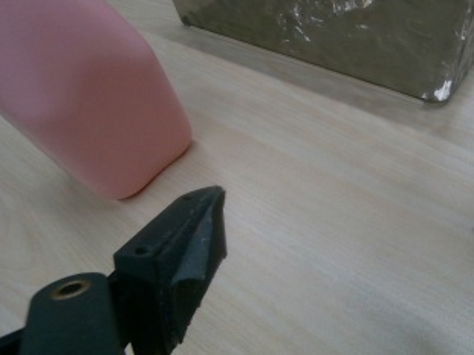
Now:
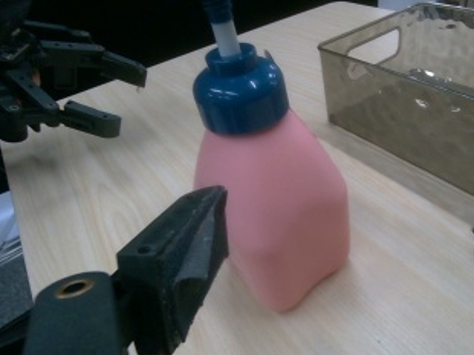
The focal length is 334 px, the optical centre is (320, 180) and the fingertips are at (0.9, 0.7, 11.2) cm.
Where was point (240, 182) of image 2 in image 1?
out of view
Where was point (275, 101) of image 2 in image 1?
out of view
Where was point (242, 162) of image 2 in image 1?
out of view
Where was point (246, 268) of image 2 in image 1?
[41, 143]
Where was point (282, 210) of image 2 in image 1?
[60, 71]
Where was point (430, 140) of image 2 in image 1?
[282, 21]
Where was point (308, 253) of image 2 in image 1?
[125, 127]
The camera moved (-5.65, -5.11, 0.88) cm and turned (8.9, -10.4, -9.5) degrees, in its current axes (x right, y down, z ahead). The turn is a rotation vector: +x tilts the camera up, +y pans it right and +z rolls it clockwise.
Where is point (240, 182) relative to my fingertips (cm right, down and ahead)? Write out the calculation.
In image 1: out of view, so can't triangulate
Depth: about 14.0 cm
Right of the camera = (x - centre x) * depth / focal length = (240 - 320) * 14.0 / 334 = -3.4 cm
Down from the camera = (y - centre y) * depth / focal length = (182 - 180) * 14.0 / 334 = 0.1 cm
From the fingertips = (right, down, depth) - fingertips = (-3.4, 0.1, 14.0) - (0.9, 0.7, 11.2) = (-4.3, -0.6, 2.8) cm
Between the fingers? no
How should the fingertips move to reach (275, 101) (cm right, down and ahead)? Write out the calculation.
In image 1: out of view, so can't triangulate
Depth: about 13.3 cm
Right of the camera = (x - centre x) * depth / focal length = (275 - 320) * 13.3 / 334 = -1.8 cm
Down from the camera = (y - centre y) * depth / focal length = (101 - 180) * 13.3 / 334 = -3.1 cm
From the fingertips = (right, down, depth) - fingertips = (-1.8, -3.1, 13.3) - (0.9, 0.7, 11.2) = (-2.7, -3.8, 2.1) cm
Between the fingers? no
